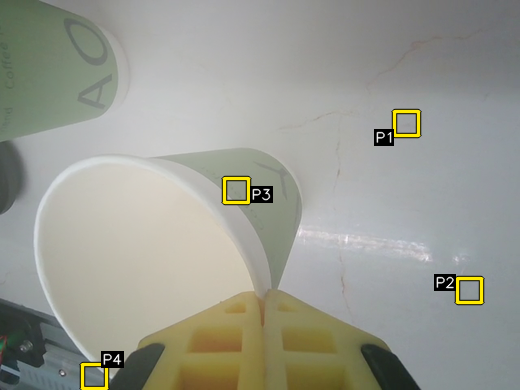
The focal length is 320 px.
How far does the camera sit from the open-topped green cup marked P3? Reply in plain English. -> In camera coordinates, the open-topped green cup marked P3 has a depth of 10.7 centimetres.
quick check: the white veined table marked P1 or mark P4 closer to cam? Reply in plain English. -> Depth-wise, of the white veined table marked P1 and mark P4, the nearer is the white veined table marked P1.
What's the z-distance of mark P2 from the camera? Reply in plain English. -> From the lens, mark P2 is about 18.3 centimetres away.
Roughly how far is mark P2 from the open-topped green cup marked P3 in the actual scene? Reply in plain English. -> Measured point to point, mark P2 and the open-topped green cup marked P3 are 16.1 centimetres apart.
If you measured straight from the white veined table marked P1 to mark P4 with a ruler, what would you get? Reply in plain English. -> The distance separating the white veined table marked P1 and mark P4 is roughly 39.6 centimetres.
